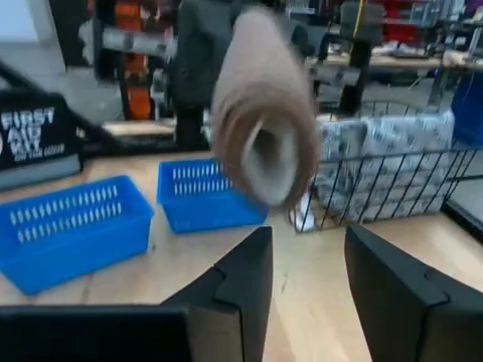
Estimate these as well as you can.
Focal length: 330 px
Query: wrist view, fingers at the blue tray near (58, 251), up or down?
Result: down
